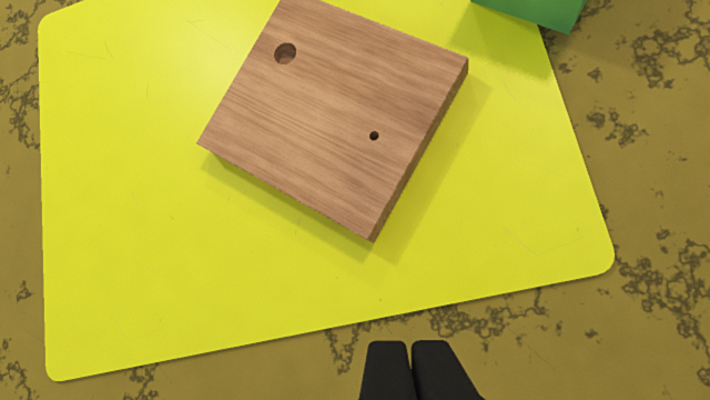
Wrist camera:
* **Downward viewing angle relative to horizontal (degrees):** 72
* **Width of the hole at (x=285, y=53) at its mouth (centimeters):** 1.4
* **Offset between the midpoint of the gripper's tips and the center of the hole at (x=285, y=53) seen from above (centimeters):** 17.7
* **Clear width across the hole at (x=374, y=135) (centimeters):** 0.5
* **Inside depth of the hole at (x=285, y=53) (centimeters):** 0.8
